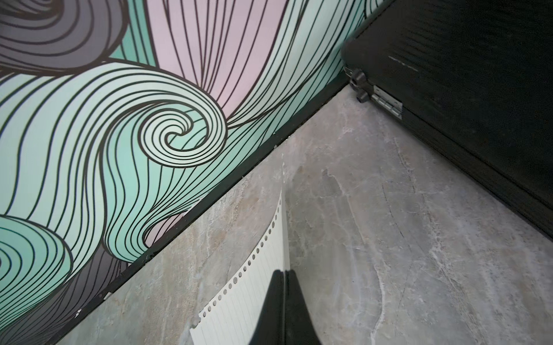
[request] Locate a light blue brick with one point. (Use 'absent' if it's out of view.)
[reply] absent
[request] Can the camera see the loose page right now? Yes or no?
[reply] yes
